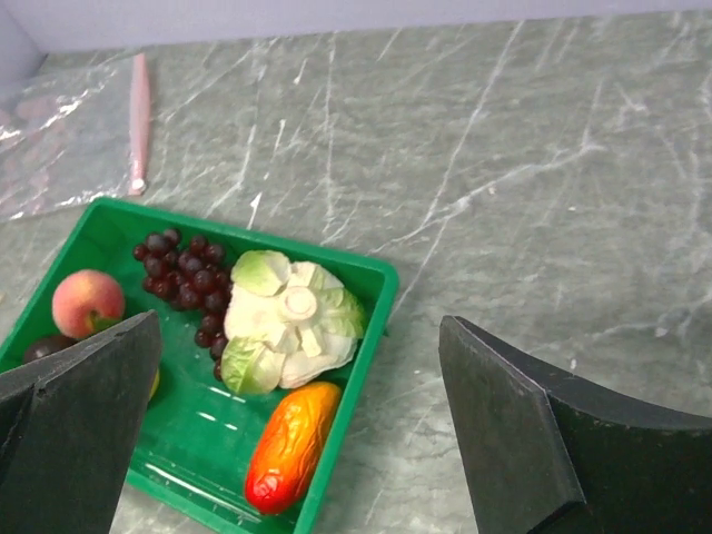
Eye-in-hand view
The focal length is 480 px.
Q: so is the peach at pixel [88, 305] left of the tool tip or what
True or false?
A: true
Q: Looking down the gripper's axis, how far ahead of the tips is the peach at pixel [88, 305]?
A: about 0.198m
